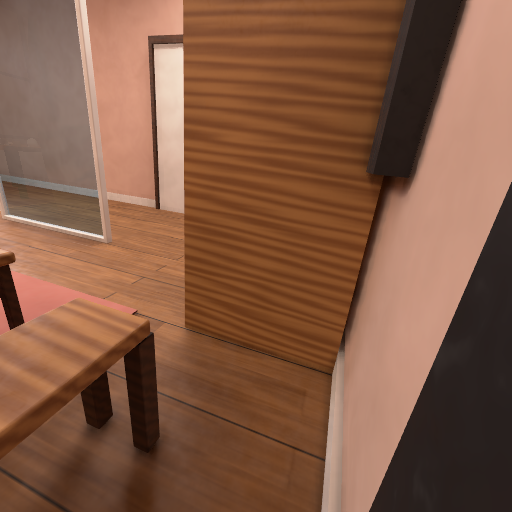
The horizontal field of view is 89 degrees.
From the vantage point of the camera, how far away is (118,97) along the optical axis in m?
3.813

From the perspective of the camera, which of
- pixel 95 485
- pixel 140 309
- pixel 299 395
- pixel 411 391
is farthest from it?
pixel 140 309

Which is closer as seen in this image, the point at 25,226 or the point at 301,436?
the point at 301,436

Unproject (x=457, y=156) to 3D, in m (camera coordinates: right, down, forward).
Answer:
(0.301, -0.149, 0.385)

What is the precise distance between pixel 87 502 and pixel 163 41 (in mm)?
4302

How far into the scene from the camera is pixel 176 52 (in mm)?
3281

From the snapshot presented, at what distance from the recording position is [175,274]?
201.8cm

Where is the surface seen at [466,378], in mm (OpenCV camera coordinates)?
(82, 48, 100)

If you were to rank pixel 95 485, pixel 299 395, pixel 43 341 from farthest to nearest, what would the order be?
pixel 299 395, pixel 95 485, pixel 43 341

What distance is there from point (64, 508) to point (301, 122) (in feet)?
4.430

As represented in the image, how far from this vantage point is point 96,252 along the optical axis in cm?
227.3

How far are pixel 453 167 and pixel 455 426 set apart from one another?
417mm

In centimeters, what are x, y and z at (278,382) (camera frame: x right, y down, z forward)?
(9.9, 55.6, 113.4)

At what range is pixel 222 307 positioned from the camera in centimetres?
130.0

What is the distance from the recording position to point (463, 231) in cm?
31.9

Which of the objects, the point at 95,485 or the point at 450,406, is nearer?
the point at 450,406

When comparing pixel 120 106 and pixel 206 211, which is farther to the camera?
pixel 120 106

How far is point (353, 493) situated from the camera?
0.558 meters

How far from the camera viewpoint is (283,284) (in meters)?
1.149

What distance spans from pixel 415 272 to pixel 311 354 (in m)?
0.871

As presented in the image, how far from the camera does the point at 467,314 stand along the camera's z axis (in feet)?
0.356

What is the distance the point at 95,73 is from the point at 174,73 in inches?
55.76

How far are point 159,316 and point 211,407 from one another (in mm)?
678
